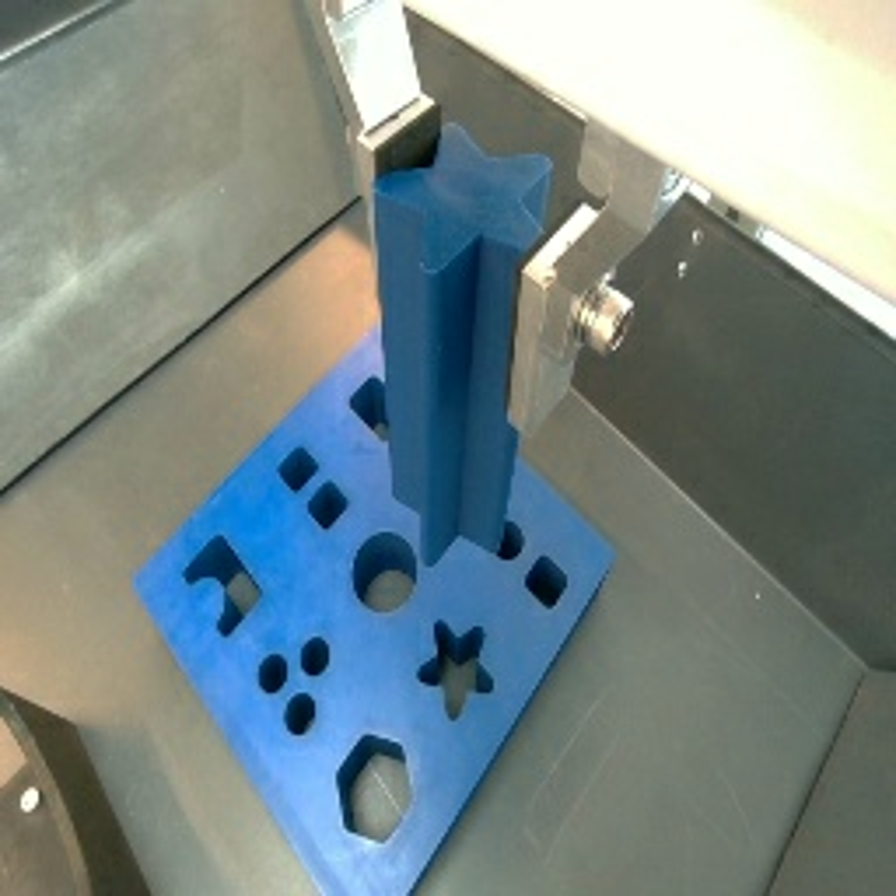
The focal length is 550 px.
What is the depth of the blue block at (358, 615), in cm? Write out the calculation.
Actual size ≈ 22.9 cm
Edge pixels: (221, 485), (498, 747)
Apparent size = sqrt((498 - 221)^2 + (747 - 485)^2) = 381 px
Distance from the camera = focal length * actual size / apparent size = 550 * 22.9 / 381 = 33.1 cm
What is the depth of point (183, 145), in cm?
47.3
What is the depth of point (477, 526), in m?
0.18
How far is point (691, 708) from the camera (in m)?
0.37
